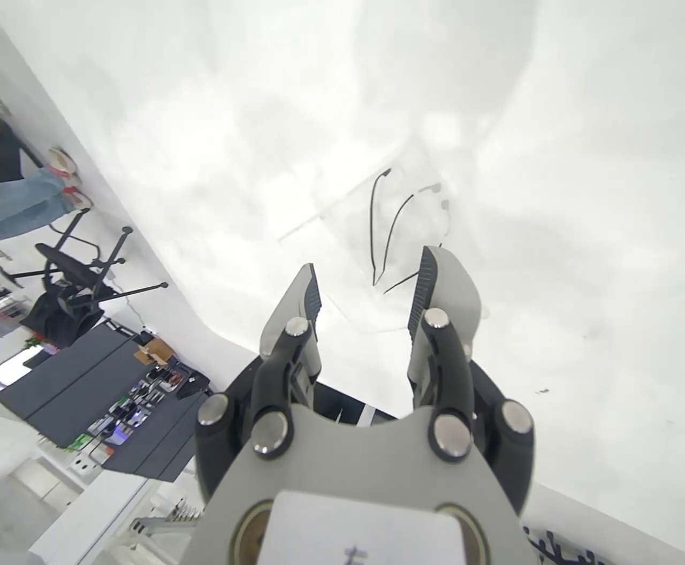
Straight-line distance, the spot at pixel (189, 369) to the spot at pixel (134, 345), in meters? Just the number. 0.919
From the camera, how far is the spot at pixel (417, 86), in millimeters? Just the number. 109
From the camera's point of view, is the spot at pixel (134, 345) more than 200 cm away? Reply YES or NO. YES
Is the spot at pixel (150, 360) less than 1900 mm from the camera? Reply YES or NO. NO
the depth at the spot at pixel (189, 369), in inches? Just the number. 163.3
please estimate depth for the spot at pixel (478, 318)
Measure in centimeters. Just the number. 8.5
